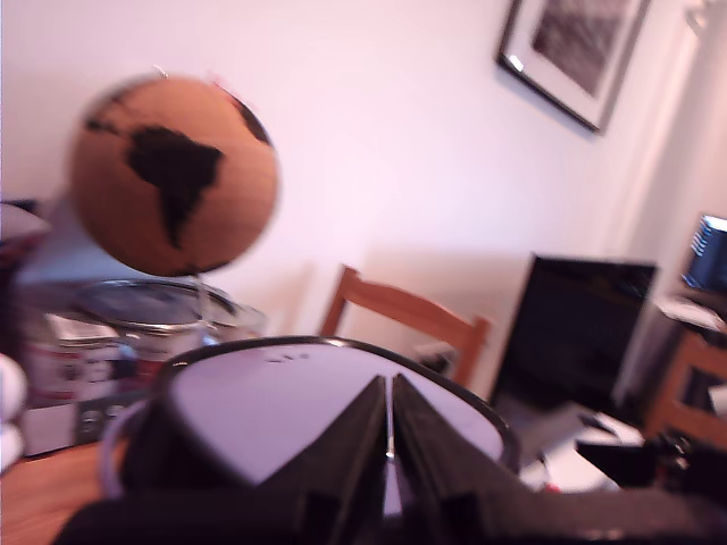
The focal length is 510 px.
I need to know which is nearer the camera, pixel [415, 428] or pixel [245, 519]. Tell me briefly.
Comparing pixel [415, 428] with pixel [245, 519], the nearer to the camera is pixel [245, 519].
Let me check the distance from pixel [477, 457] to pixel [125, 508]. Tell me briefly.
The distance from pixel [477, 457] to pixel [125, 508] is 56 mm.
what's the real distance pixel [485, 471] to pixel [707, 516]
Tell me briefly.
Measured in 3D, the distance from pixel [485, 471] to pixel [707, 516] is 35 mm.
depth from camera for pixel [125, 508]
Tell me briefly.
The camera is separated from pixel [125, 508] by 57 mm.
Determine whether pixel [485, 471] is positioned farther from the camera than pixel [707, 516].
yes
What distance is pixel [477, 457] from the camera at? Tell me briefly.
Relative to the camera, pixel [477, 457] sits at a depth of 88 mm.
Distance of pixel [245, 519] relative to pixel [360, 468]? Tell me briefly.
distance from pixel [360, 468] to pixel [245, 519] is roughly 35 mm
